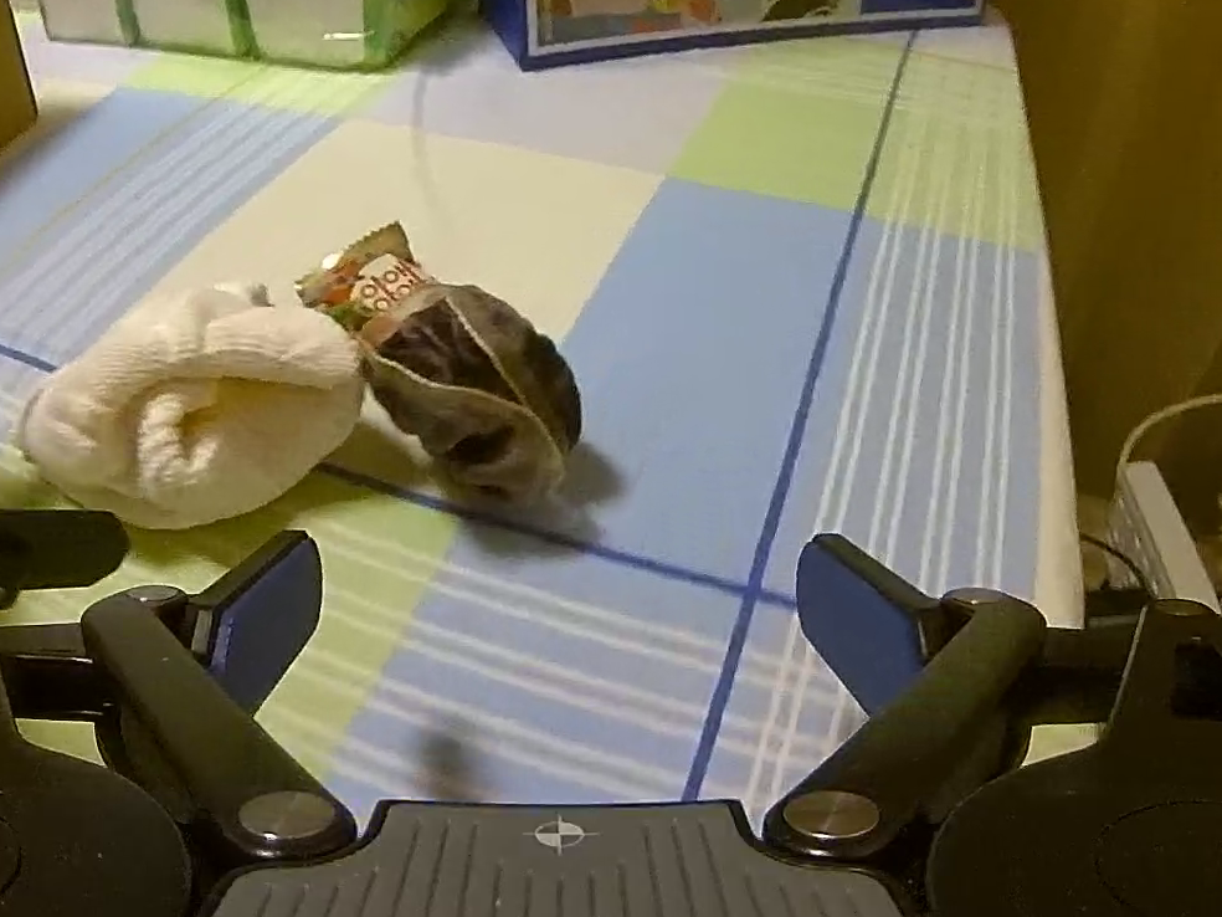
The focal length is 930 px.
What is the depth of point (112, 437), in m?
0.20
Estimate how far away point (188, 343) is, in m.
0.21
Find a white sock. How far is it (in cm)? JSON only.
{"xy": [201, 416], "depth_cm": 21.3}
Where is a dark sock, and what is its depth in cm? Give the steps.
Location: (481, 392)
Opposite edges: (405, 316), (559, 466)
Span in the image = sqrt((559 - 405)^2 + (466 - 316)^2) = 215 px
Real span ≈ 5.0 cm
Distance from the camera = focal length * real span / span in the image = 930 * 5.0 / 215 = 21.6 cm
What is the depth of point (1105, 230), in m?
0.58
